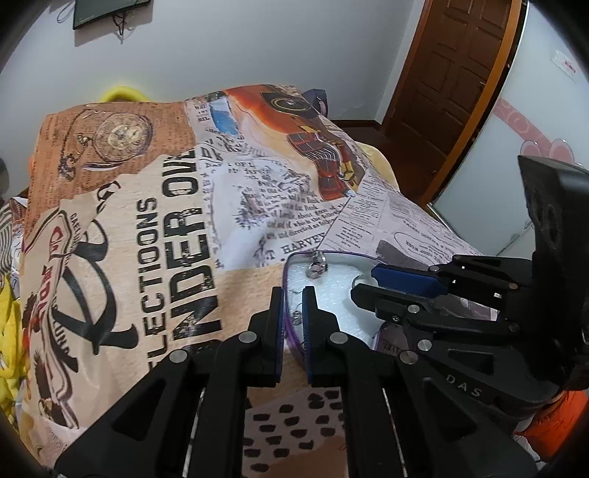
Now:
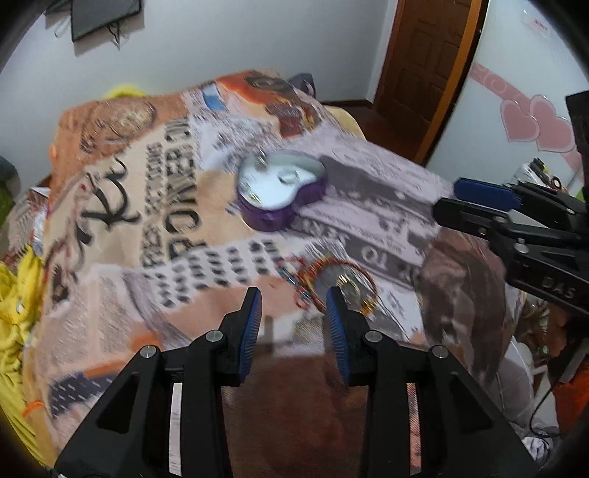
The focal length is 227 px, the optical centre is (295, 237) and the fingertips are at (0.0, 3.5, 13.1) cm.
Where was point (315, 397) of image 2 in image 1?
out of view
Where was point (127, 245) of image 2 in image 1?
[126, 380]
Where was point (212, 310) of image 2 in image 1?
out of view
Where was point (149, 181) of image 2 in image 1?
[143, 271]
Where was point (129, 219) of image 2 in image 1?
[121, 337]
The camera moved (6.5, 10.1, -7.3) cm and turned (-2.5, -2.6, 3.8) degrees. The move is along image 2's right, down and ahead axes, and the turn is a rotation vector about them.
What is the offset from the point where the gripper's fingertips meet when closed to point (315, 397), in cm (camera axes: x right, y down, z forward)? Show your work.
In image 1: out of view, so can't triangulate
Depth ≈ 12.2 cm
Right of the camera ≈ 1.3 cm
Down from the camera ≈ 10.6 cm
Offset = (right, down, depth) - fingertips = (1.3, 10.6, 12.2) - (0.0, 3.5, 13.1) = (1.3, 7.1, -0.9) cm
Between the fingers? no
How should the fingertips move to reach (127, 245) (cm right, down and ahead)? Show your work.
In image 1: (126, 380)
Lens distortion: too large to triangulate
Depth ≈ 18.3 cm
Right of the camera ≈ -16.9 cm
Down from the camera ≈ 0.8 cm
Offset = (right, down, depth) - fingertips = (-16.9, 0.8, 18.3) - (0.0, 3.5, 13.1) = (-16.9, -2.7, 5.2) cm
Between the fingers? no
